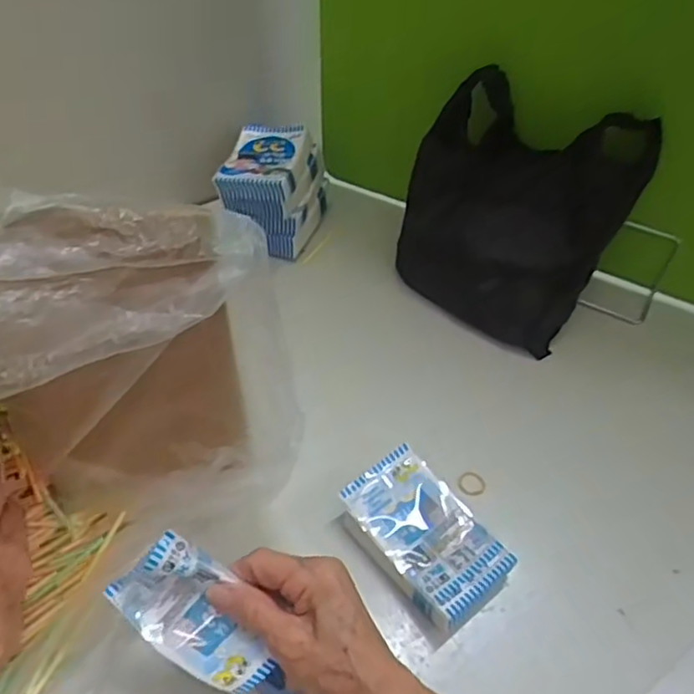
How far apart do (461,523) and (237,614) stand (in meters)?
0.17

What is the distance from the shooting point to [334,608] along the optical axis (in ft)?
1.16

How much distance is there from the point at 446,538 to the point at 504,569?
0.143 ft

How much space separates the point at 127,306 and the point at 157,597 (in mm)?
178

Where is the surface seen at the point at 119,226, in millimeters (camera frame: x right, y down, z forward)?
(-97, -51, 276)

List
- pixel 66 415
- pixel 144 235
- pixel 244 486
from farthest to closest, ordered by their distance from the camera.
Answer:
pixel 244 486 → pixel 66 415 → pixel 144 235

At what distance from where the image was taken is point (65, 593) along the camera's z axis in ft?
1.42

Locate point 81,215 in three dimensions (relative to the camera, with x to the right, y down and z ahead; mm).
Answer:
(-109, -54, 268)

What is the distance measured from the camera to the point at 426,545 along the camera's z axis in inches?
17.83

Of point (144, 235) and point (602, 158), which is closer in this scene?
point (144, 235)

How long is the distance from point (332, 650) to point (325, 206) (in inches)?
18.68

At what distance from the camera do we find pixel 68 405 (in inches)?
15.50

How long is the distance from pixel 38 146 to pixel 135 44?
0.15 meters

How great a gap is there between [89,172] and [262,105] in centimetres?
20.6

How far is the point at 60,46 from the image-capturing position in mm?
678

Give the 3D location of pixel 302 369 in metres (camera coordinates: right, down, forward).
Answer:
(-0.048, 0.024, 0.702)

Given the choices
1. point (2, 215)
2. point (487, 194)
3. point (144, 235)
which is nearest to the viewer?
point (2, 215)

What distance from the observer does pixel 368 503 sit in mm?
469

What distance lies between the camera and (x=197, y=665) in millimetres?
353

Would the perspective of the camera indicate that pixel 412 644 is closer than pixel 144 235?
No

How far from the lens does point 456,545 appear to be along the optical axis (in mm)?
454

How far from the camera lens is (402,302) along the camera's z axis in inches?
26.44
